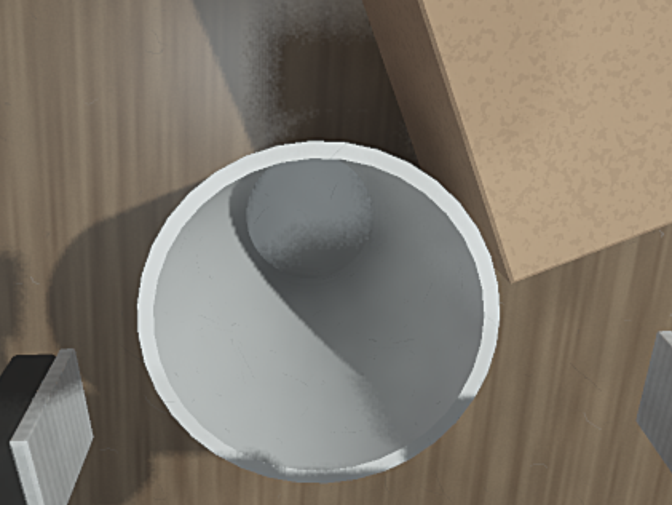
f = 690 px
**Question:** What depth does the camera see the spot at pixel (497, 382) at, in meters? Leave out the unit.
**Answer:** 0.258

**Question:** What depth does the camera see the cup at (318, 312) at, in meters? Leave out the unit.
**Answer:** 0.213

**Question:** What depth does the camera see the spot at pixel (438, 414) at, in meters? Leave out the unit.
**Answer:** 0.141

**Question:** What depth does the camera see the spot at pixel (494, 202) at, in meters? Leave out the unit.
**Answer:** 0.150

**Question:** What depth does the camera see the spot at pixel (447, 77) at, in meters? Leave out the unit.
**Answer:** 0.143

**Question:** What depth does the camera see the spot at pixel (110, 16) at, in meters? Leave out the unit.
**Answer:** 0.220

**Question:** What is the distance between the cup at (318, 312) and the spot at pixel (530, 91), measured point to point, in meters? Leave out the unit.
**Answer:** 0.097

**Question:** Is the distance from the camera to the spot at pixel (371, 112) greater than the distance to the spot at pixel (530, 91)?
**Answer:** Yep.

